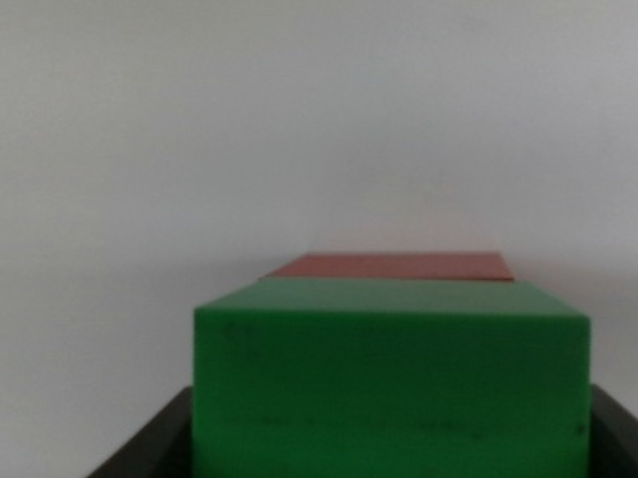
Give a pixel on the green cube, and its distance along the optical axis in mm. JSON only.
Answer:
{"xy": [395, 421], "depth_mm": 89}

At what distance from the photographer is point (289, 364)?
9.1cm

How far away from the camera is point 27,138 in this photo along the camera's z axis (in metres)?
0.20

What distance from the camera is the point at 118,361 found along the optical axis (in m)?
0.20

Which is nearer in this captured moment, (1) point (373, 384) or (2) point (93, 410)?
(1) point (373, 384)

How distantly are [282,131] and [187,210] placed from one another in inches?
1.23

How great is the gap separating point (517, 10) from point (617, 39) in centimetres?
2.4

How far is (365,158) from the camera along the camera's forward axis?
0.609 ft

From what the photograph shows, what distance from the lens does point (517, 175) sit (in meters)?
0.18

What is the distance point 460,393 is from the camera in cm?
8.9

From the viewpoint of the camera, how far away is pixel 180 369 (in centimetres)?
19.6

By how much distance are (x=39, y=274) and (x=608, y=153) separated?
0.14 meters

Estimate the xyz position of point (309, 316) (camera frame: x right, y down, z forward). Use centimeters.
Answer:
(-0.1, 0.9, 9.0)

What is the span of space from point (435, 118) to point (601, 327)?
2.56 inches

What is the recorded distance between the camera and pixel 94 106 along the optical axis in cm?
19.3

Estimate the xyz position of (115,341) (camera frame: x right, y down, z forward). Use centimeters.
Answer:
(-5.2, 2.6, 19.8)

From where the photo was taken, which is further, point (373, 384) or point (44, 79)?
point (44, 79)

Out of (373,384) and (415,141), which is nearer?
(373,384)
